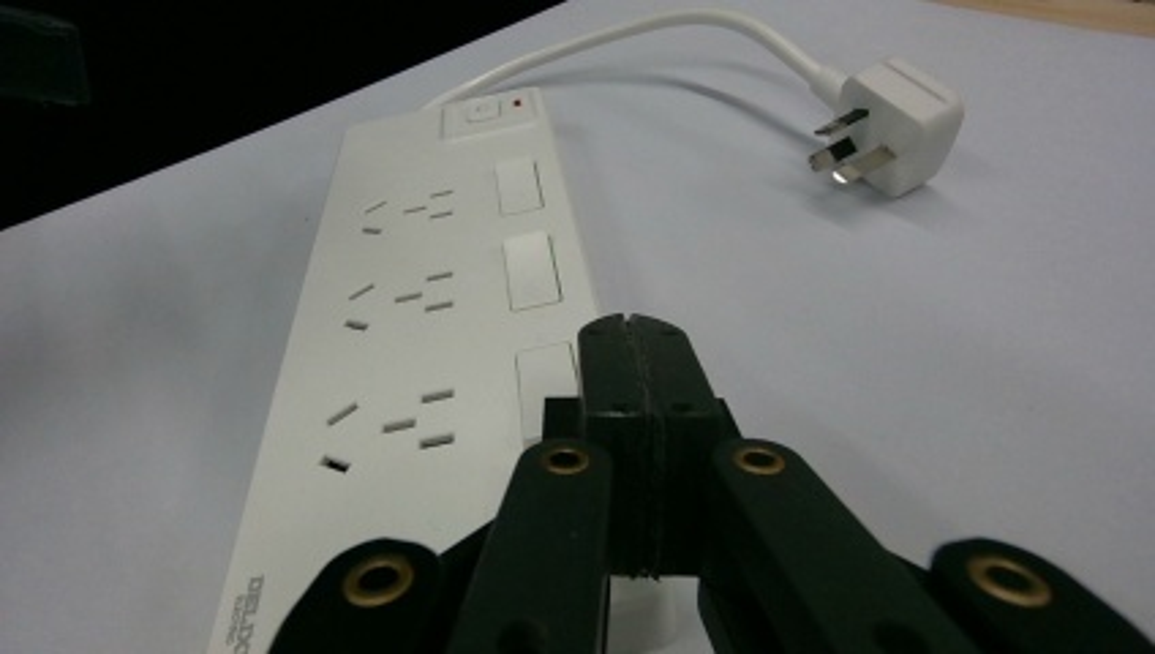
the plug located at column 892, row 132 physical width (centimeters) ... 3.8
